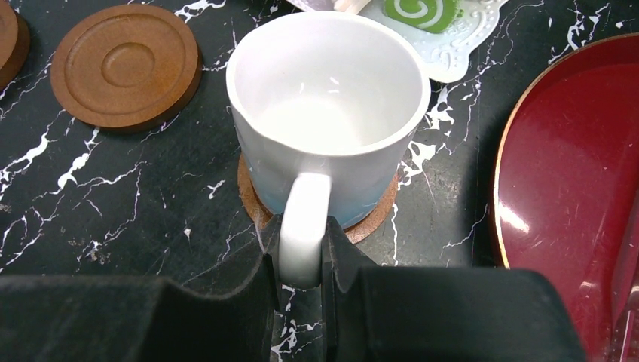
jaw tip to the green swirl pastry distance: 21 centimetres
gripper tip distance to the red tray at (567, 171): 21 centimetres
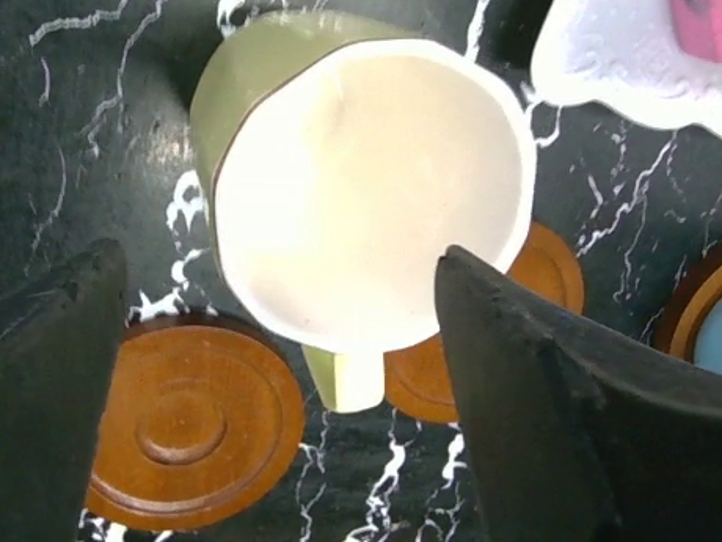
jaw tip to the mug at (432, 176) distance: 7 centimetres
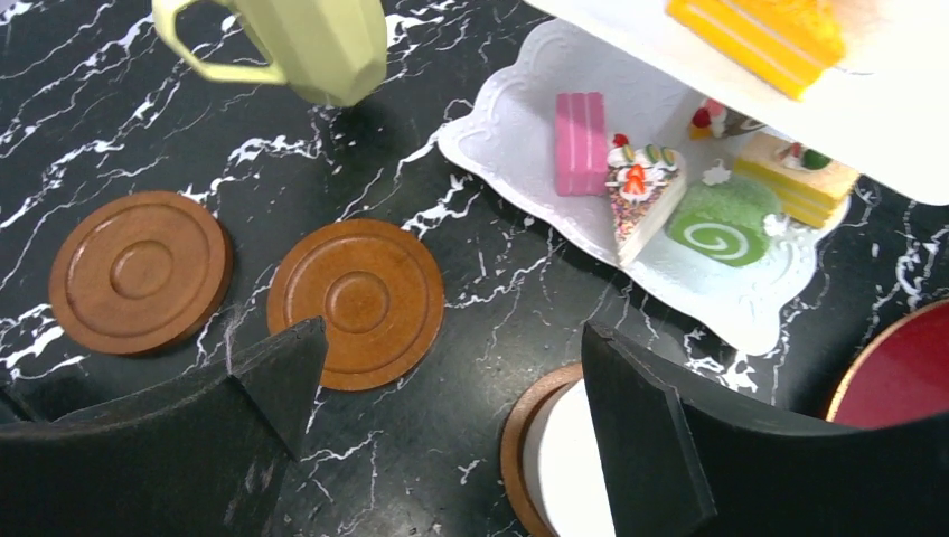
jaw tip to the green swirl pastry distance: 21 centimetres
